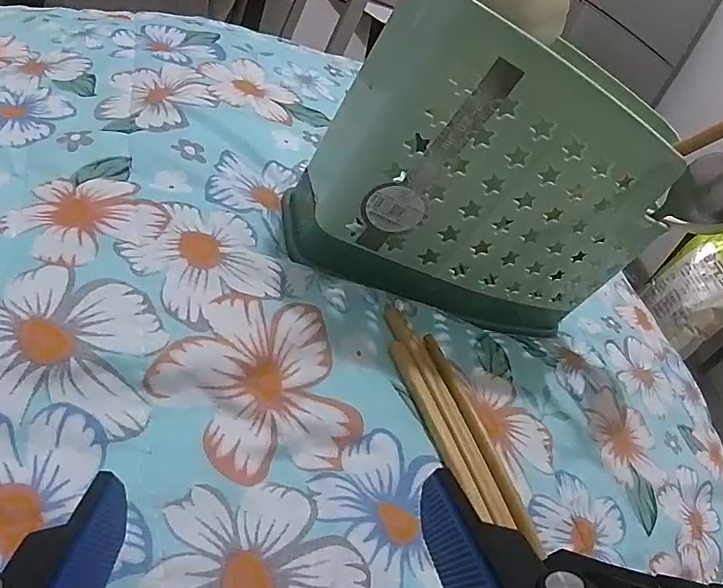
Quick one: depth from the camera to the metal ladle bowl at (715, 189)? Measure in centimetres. 22.9 centimetres
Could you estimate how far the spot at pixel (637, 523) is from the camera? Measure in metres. 0.234 metres
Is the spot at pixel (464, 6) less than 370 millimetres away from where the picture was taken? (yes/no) yes
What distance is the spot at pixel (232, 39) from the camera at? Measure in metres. 0.365 metres
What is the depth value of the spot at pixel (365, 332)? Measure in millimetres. 227 millimetres
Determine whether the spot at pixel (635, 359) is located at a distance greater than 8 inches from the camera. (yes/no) yes
